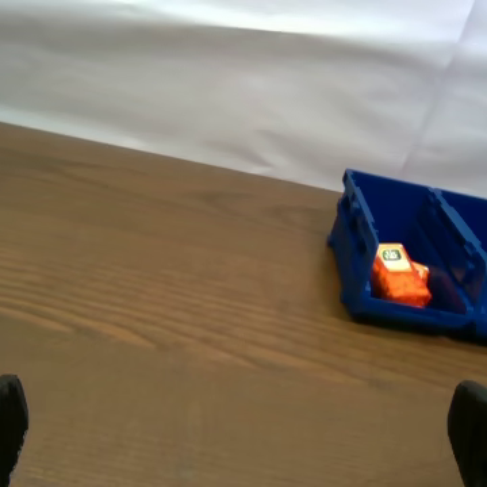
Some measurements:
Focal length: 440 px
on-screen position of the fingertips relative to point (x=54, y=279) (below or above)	Below
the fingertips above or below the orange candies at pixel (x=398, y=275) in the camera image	Below
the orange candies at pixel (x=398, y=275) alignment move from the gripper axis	Right 0.130 meters; down 0.119 meters
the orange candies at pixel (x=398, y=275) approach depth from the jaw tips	0.266 meters
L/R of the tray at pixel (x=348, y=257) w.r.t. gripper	Right
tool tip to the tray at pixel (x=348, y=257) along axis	0.296 meters
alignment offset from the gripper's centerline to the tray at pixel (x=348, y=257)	Right 0.092 meters; down 0.119 meters
